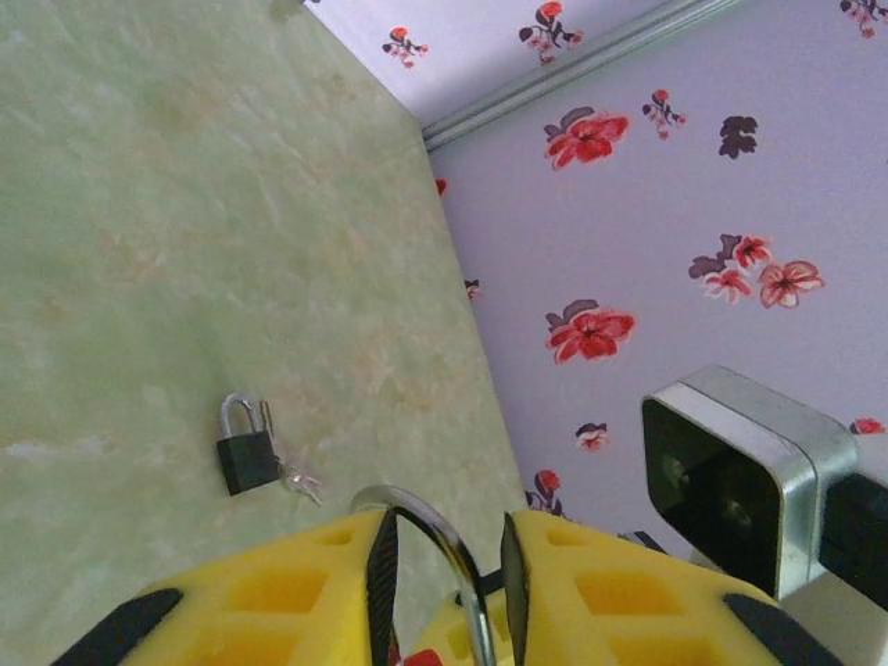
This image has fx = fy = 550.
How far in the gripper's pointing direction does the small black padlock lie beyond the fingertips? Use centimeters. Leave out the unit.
14.0
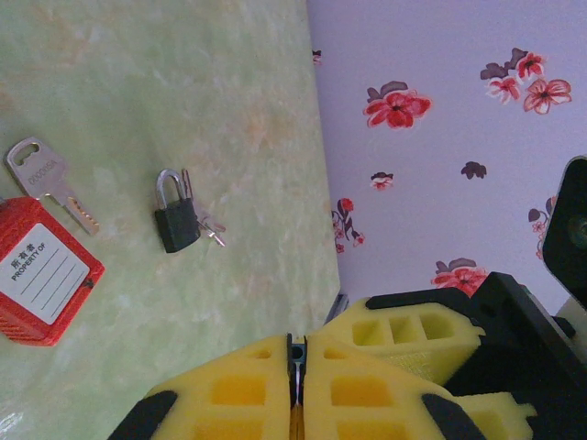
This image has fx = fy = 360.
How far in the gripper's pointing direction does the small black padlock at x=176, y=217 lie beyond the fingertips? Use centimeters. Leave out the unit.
12.9
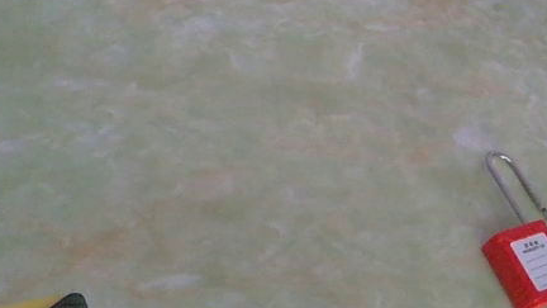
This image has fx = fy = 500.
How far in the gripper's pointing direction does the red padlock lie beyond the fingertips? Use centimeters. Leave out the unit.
14.5
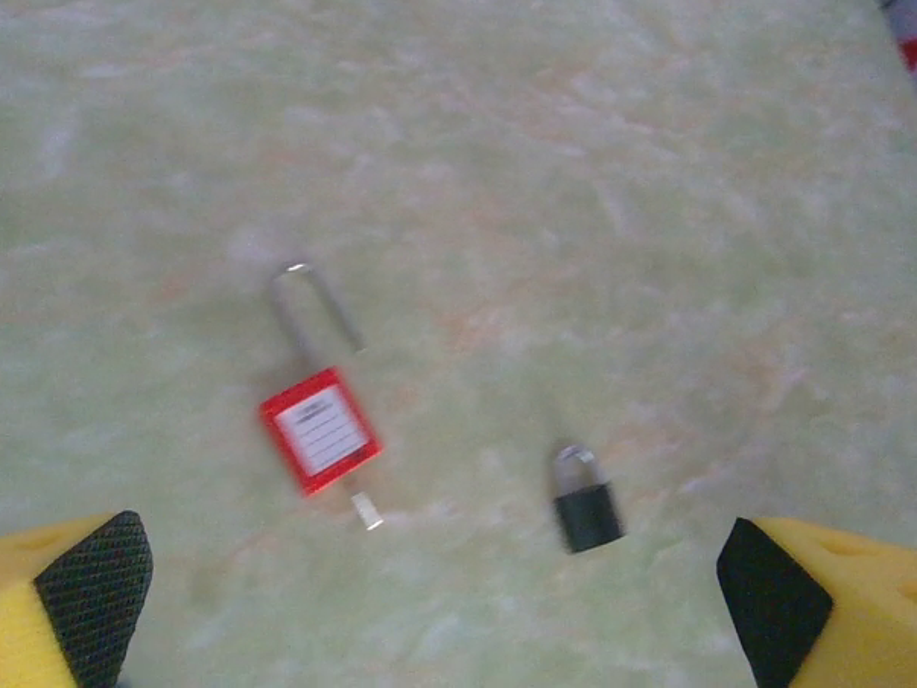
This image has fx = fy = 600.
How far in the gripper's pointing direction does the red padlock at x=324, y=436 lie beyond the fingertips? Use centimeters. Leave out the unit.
13.4
